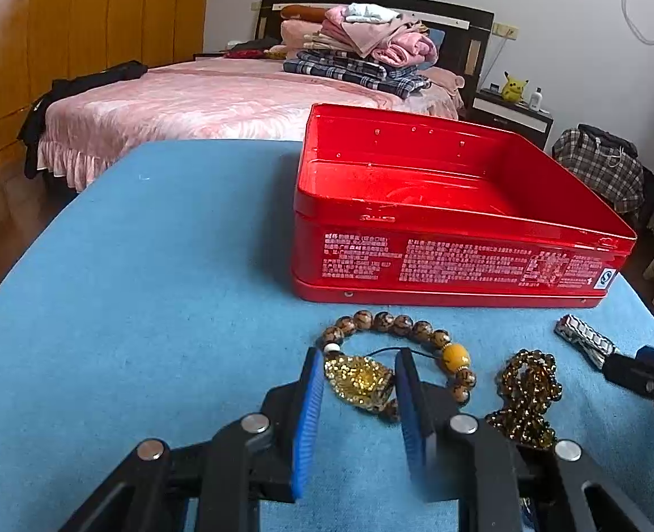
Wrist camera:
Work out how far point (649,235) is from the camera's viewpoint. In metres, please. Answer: about 1.502 metres
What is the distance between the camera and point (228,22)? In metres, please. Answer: about 2.685 metres
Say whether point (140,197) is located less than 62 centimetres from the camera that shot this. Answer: yes
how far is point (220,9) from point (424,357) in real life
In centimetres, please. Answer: about 375.2 centimetres
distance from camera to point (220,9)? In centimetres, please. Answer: about 264.9 centimetres
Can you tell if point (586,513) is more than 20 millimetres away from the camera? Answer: yes
